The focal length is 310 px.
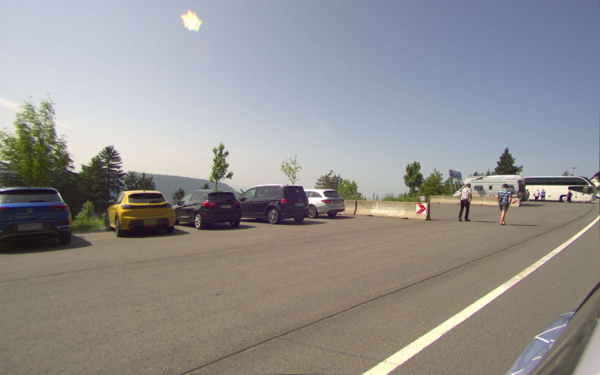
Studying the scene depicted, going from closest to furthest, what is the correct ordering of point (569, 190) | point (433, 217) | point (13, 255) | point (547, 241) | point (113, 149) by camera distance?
point (13, 255)
point (547, 241)
point (433, 217)
point (569, 190)
point (113, 149)

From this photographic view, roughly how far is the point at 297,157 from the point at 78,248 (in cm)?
1739

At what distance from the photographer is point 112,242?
863cm

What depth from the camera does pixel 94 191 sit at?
7759 centimetres

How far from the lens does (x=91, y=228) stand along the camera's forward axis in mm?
12526

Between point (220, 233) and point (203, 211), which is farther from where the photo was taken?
point (203, 211)

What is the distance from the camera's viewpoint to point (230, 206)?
11757 mm

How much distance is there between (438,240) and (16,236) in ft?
35.9

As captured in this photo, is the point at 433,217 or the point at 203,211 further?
the point at 433,217

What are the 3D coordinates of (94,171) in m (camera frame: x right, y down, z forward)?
(-49.37, -2.87, 76.20)

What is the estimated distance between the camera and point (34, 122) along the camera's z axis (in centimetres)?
1213

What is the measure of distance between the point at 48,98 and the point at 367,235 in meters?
13.0

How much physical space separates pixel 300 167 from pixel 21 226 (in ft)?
58.3

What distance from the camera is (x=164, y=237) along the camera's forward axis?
366 inches

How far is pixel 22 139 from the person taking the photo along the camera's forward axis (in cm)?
1132

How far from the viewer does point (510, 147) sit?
2953 inches

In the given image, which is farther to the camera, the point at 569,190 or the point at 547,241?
the point at 569,190

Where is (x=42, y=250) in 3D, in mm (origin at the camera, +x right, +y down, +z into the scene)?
(-6130, 1550, 7514)

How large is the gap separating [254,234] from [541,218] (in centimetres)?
1471

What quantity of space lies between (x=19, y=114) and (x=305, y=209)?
443 inches

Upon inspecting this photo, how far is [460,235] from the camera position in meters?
9.90

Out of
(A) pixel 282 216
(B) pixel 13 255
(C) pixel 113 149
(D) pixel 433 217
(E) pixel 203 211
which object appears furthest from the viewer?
(C) pixel 113 149

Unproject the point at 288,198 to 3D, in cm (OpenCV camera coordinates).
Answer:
(-30, 58, 1270)
